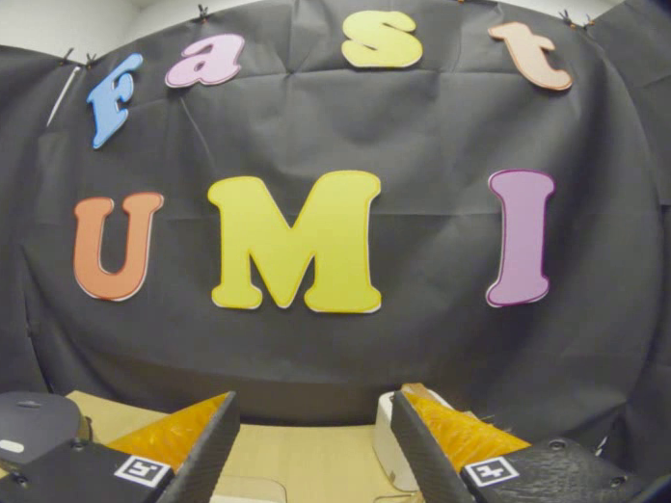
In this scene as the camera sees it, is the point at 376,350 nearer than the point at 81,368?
Yes

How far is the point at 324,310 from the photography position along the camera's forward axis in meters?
0.599

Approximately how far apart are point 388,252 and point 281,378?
0.364 metres

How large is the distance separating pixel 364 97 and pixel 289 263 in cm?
44.3

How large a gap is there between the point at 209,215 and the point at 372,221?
343 millimetres

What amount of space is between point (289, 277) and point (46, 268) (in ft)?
2.630

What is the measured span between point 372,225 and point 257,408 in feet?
1.722

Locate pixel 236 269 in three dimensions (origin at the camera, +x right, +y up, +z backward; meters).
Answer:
(-0.201, -0.038, -0.626)

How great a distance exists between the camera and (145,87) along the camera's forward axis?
0.704m

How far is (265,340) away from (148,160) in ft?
1.921

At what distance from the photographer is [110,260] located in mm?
667

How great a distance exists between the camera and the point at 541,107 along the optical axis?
555mm

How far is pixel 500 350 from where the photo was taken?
57.7cm

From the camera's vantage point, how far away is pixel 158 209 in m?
0.664

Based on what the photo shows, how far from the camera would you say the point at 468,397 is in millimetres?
609

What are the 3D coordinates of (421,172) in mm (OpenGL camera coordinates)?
(171, 181, -596)

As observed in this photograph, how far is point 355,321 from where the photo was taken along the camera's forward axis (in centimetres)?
59.2

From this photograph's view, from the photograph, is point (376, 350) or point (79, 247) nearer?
point (376, 350)

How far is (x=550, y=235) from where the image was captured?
0.541 m

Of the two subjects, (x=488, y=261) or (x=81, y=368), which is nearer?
(x=488, y=261)

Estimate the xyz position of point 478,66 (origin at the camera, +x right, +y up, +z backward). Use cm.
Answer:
(35.9, 52.6, -59.7)

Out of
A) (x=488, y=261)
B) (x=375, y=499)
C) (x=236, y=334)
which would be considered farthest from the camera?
(x=236, y=334)

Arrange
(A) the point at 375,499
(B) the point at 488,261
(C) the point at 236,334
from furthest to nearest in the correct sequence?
(C) the point at 236,334, (B) the point at 488,261, (A) the point at 375,499
